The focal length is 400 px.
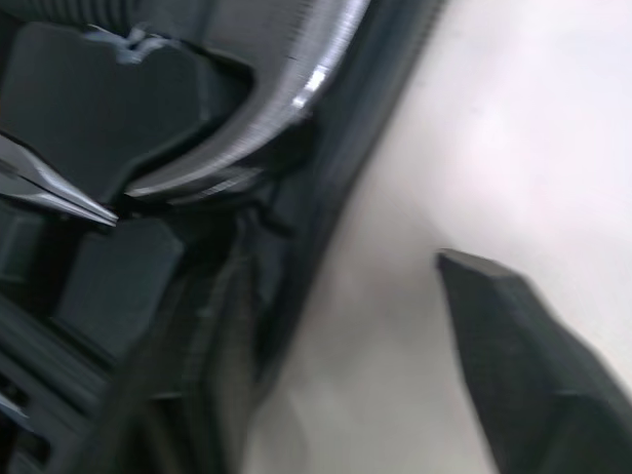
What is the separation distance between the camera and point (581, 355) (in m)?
0.063

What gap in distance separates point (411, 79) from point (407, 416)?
0.276 feet

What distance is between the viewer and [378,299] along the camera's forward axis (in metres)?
0.104

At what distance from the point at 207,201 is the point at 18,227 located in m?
0.061

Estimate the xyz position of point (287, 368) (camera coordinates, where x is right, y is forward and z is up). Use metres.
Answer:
(-0.008, 0.110, -0.036)

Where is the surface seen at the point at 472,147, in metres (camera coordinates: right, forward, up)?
(0.039, 0.101, 0.022)

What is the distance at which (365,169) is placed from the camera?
4.17 inches

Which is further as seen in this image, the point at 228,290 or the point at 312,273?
the point at 312,273

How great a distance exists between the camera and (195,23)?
9.5cm

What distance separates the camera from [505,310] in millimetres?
71

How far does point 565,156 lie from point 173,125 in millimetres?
93

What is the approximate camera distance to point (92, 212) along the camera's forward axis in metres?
0.106

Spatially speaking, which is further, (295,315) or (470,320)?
(295,315)

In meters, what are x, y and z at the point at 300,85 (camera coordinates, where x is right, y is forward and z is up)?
(-0.004, 0.089, 0.033)

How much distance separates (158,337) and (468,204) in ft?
0.251

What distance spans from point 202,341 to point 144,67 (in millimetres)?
74

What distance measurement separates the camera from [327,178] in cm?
10.0

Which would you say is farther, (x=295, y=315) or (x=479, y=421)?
(x=295, y=315)

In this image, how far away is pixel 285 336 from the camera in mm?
108

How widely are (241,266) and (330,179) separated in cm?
3.2

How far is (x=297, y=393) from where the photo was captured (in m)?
0.109
